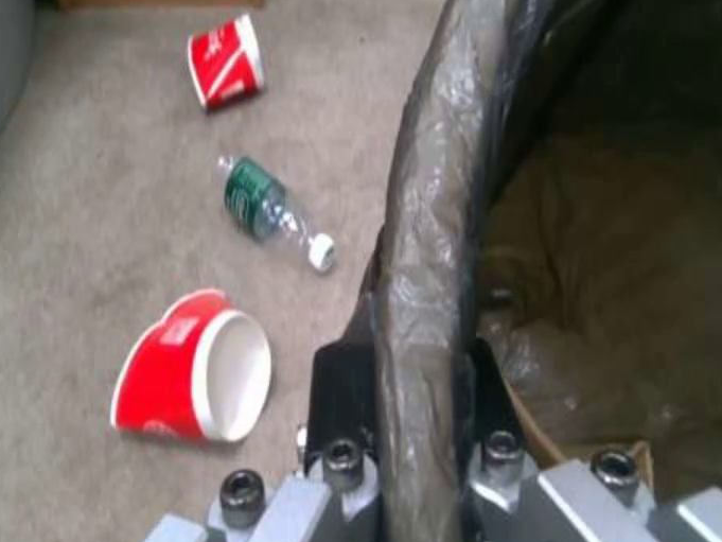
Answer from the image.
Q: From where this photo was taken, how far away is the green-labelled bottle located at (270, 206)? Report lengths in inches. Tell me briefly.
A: Estimated at 25.6 inches.
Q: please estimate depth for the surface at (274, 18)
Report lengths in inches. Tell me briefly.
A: I'd say 40.8 inches.
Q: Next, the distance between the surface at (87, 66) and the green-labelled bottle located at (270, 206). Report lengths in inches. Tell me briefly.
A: That's roughly 18.5 inches.
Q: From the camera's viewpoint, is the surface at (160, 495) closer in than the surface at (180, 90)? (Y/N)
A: Y
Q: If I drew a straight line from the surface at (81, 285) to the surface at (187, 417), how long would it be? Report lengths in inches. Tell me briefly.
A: Just about 10.1 inches.
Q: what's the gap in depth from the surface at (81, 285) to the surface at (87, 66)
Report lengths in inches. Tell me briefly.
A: 10.5 inches farther.
